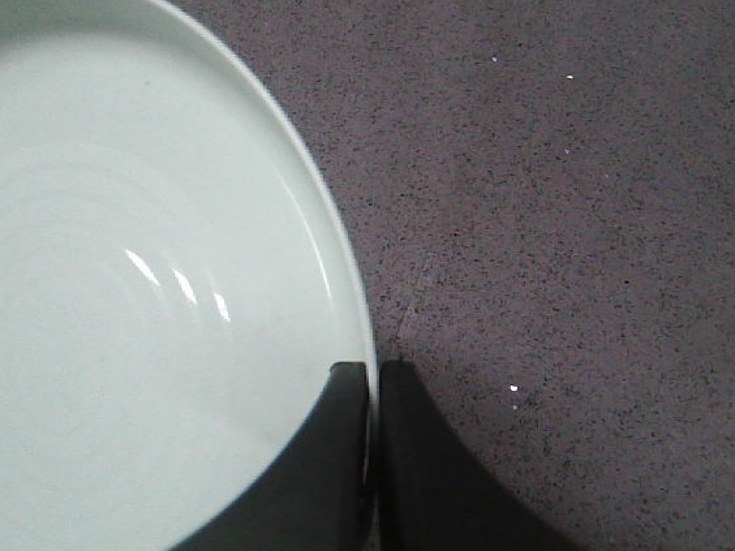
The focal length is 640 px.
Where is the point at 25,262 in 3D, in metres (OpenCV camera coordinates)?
(-0.085, -0.003, 0.161)

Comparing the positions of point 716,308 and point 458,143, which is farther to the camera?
point 458,143

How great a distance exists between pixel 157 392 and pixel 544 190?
1.113 feet

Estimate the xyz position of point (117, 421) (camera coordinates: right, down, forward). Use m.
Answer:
(-0.058, 0.034, 0.153)

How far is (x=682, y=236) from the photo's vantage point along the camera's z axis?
0.417 metres

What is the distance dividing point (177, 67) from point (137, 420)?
0.083 meters

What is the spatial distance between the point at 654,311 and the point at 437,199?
0.152m

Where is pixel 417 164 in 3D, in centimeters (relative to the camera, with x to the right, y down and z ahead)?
(3.5, -7.8, 44.2)

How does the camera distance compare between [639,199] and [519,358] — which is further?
[639,199]

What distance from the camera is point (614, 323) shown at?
38.5 centimetres

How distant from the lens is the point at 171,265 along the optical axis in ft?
0.493

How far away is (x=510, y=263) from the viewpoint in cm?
40.4

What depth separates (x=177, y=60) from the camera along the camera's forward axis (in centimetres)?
14.6

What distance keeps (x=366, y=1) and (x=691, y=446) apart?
1.323ft

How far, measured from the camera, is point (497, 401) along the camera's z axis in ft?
1.186

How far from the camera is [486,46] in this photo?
49.8 centimetres

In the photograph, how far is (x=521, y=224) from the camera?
41.9cm

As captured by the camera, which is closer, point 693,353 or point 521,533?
point 521,533

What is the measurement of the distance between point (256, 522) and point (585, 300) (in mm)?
356

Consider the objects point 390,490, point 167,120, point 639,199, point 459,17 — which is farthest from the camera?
point 459,17

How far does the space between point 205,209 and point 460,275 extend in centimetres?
27.0

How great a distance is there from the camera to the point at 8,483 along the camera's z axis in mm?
158

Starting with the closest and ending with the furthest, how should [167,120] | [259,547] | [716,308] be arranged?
1. [259,547]
2. [167,120]
3. [716,308]
